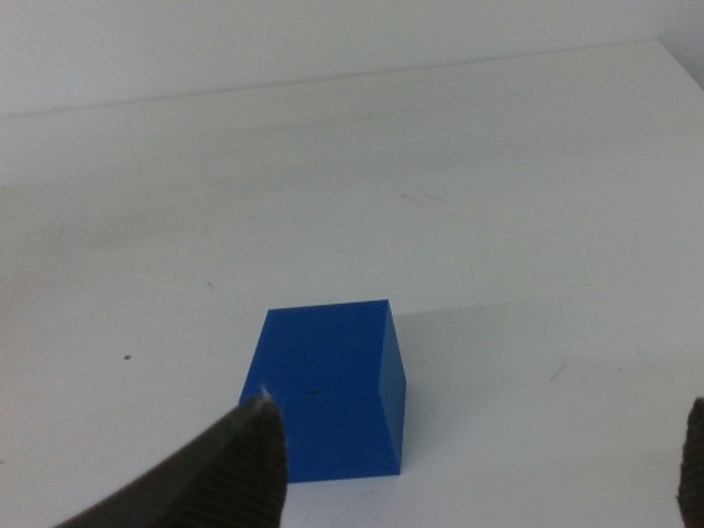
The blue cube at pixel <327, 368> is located 14 centimetres from the end effector's fingertips.
